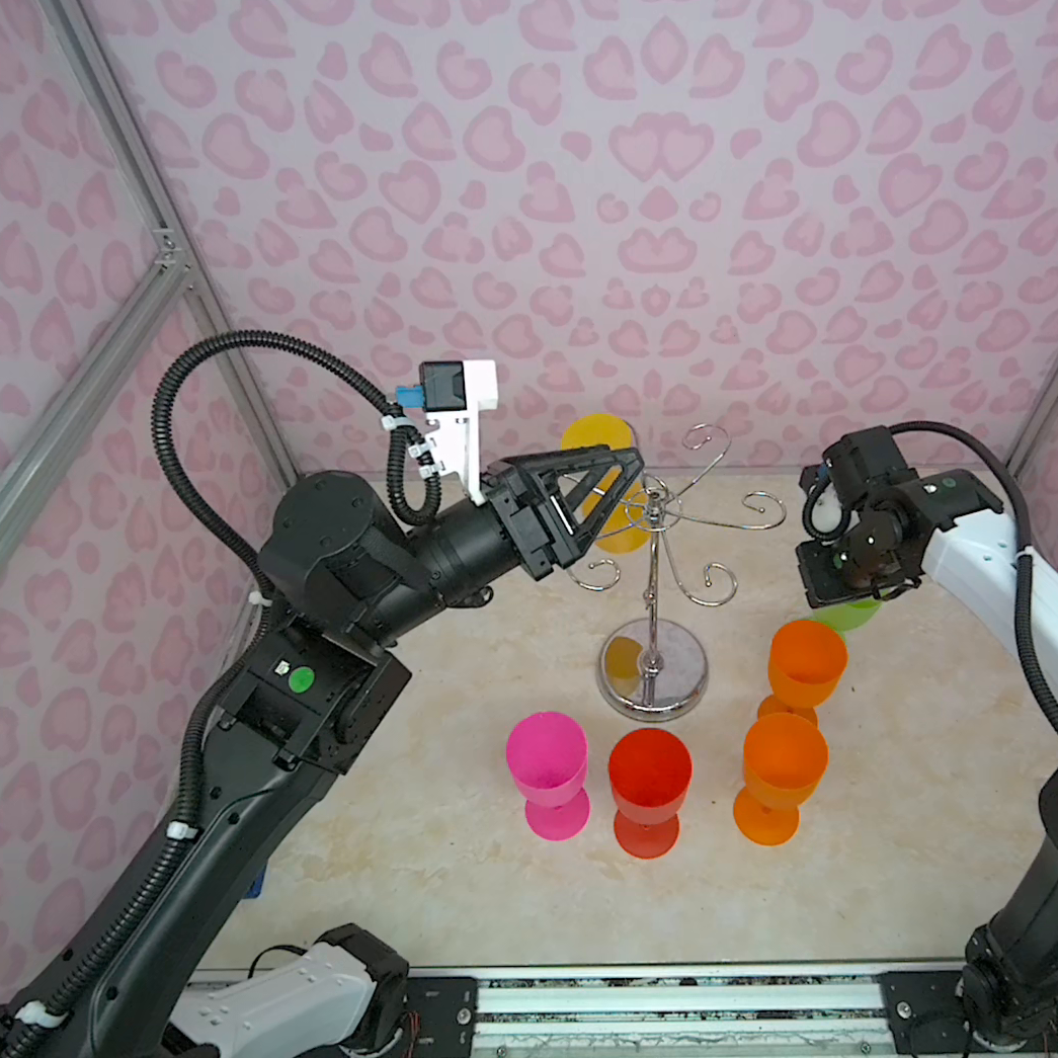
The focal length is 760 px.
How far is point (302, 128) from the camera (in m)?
0.862
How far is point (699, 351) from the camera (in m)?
1.094
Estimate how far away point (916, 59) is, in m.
0.820
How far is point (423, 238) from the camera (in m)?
0.963
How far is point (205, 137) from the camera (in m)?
0.862
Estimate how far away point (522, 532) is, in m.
0.460
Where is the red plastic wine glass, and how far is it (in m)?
(650, 770), 0.761 m
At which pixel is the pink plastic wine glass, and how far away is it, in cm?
(549, 756), 79.3 cm
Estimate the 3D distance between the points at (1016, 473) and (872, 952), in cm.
80.5
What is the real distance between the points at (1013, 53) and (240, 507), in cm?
113.8
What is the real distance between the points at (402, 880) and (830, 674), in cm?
52.3
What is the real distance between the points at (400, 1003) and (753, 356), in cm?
89.4
